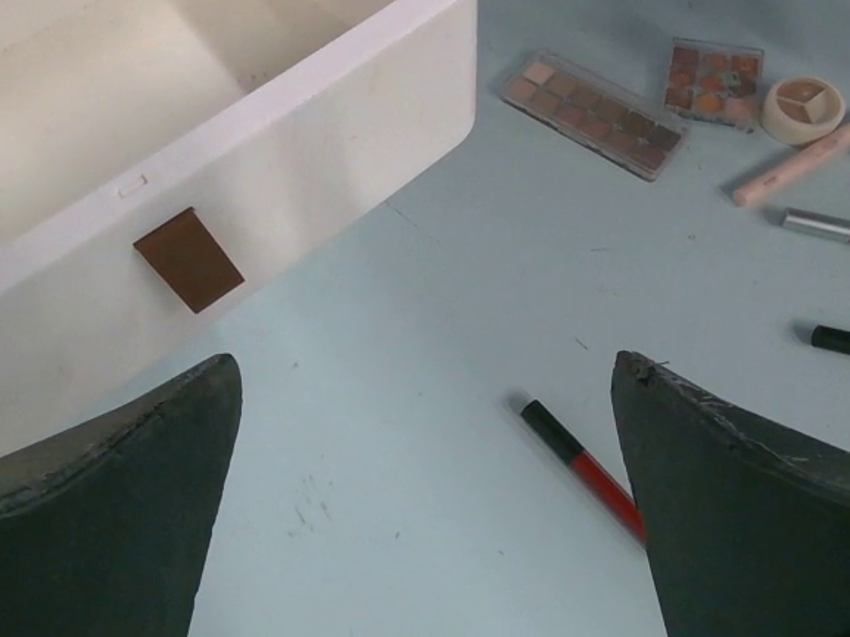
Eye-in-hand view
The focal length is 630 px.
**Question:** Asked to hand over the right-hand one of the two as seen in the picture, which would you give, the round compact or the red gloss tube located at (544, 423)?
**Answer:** The round compact

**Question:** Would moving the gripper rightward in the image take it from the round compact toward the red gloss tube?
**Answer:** No

